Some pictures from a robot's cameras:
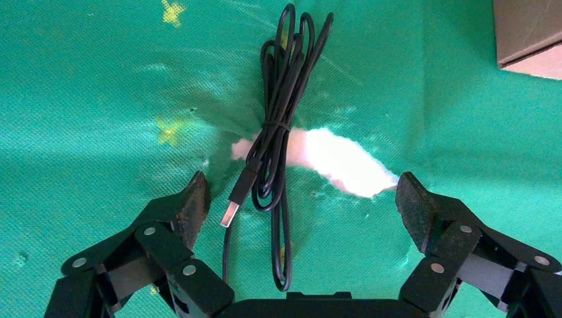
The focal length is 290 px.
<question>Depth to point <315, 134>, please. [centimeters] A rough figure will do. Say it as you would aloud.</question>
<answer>nineteen centimetres</answer>
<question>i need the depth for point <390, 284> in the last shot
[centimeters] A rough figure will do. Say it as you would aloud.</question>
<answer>nineteen centimetres</answer>
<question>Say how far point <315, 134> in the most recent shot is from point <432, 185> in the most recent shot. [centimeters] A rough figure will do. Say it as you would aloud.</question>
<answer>nine centimetres</answer>
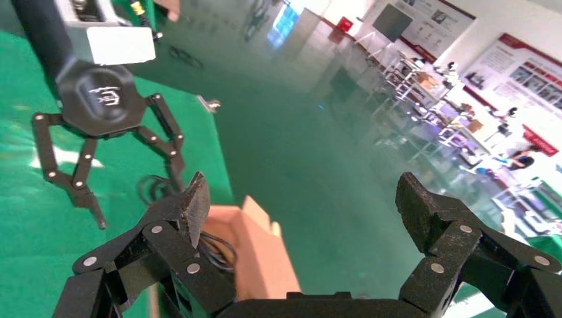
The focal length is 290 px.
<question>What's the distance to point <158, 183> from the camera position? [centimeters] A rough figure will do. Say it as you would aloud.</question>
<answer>fifty-nine centimetres</answer>
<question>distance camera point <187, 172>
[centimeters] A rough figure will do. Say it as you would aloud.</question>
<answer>sixty-nine centimetres</answer>
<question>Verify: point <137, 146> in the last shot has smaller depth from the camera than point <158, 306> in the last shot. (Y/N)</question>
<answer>N</answer>
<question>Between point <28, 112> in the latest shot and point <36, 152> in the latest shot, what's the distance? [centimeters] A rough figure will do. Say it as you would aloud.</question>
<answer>ten centimetres</answer>
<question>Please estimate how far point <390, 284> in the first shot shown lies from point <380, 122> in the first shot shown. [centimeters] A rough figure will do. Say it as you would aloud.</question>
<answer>eleven centimetres</answer>
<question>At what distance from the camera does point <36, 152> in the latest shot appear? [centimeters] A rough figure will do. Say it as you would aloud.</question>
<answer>forty-nine centimetres</answer>
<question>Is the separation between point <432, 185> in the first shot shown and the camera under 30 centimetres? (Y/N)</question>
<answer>Y</answer>
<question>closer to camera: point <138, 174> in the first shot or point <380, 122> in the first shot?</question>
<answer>point <138, 174> in the first shot</answer>
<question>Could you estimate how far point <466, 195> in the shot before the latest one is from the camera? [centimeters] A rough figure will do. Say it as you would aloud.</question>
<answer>twenty-one centimetres</answer>
